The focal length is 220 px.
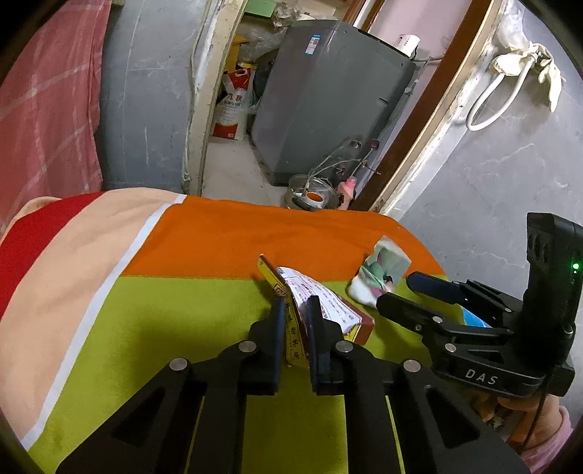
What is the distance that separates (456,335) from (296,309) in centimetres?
10.0

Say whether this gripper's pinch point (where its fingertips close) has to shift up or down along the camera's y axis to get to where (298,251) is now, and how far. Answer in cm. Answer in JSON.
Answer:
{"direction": "up", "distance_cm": 3.0}

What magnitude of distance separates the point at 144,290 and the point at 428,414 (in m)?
0.142

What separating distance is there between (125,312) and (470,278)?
2.861 feet

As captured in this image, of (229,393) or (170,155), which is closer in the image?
(229,393)

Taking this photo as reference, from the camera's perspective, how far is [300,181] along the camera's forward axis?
944 millimetres

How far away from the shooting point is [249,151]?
1.231 m

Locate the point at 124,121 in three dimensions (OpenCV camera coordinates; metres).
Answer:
(-0.362, -0.268, 0.322)

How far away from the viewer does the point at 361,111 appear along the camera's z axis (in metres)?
0.847

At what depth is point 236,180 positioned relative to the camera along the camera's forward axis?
1028 millimetres

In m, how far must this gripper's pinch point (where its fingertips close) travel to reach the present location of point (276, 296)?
0.014

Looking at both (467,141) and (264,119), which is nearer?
(467,141)

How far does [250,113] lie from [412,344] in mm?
1438

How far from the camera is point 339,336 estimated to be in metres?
0.089

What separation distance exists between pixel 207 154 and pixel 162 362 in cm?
121.8

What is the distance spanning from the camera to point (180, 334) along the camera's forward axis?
0.336 ft

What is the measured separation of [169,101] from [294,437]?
53.9cm

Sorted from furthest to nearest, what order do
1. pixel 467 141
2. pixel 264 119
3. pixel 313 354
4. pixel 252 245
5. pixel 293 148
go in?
pixel 264 119 > pixel 293 148 > pixel 467 141 > pixel 252 245 > pixel 313 354

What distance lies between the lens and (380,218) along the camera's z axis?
26.9 centimetres

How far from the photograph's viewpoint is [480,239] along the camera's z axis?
22.14 inches

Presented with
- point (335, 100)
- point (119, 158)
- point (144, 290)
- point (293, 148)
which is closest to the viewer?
point (144, 290)

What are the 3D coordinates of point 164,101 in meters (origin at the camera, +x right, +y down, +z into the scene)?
(-0.266, -0.298, 0.333)

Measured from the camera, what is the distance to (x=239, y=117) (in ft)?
3.887

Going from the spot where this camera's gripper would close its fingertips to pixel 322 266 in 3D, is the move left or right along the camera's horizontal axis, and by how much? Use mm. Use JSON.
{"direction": "right", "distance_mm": 23}

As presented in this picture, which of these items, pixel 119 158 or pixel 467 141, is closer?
pixel 119 158

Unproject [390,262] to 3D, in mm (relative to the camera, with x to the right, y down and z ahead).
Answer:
(80, 14, 171)

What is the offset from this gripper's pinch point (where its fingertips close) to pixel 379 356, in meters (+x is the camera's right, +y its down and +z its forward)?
(0.062, 0.044, 0.007)
